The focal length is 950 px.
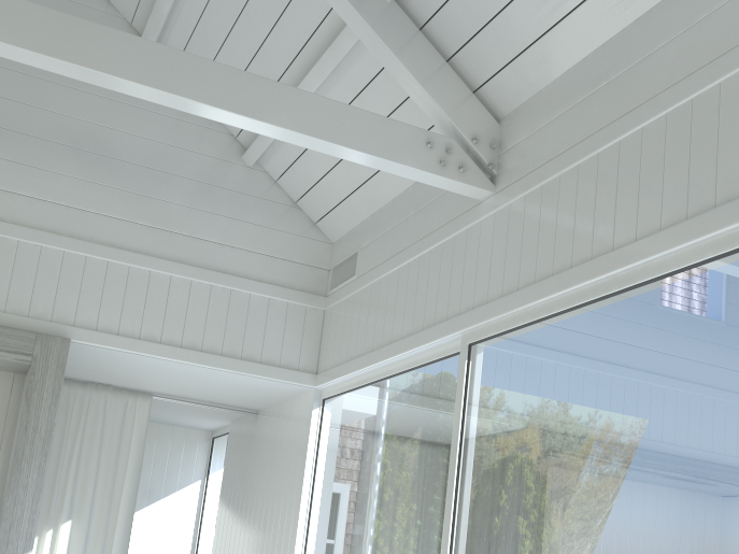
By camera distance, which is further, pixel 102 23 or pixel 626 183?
pixel 102 23

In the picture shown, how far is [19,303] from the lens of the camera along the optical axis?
232 inches

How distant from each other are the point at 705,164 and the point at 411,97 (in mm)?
1819

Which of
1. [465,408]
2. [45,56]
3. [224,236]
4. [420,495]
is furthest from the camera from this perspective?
[224,236]

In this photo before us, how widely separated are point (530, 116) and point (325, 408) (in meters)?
2.75

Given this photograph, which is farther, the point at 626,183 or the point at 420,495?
the point at 420,495

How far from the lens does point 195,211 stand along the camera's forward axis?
21.3 ft

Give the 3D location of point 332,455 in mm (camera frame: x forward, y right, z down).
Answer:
(6147, -241, 1171)

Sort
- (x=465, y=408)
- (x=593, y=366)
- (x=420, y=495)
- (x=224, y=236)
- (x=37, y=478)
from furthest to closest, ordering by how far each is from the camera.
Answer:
(x=224, y=236), (x=37, y=478), (x=420, y=495), (x=465, y=408), (x=593, y=366)

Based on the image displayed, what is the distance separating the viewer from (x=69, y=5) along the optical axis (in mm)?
6501

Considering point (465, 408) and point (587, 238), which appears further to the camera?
point (465, 408)

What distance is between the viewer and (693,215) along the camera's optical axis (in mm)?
3294

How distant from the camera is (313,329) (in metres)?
6.65

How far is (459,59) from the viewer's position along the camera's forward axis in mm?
4753

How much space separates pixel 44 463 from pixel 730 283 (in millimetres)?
4185

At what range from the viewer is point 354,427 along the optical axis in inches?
233

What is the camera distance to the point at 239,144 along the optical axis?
22.2ft

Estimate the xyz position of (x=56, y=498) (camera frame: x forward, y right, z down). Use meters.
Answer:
(6.95, -2.32, 1.64)

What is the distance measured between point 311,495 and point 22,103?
3.12 m

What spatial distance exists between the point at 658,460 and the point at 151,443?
6694 millimetres

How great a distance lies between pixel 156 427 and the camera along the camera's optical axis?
9097 millimetres

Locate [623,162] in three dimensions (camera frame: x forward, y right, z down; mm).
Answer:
(3763, 995, -443)

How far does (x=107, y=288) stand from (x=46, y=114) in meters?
1.17
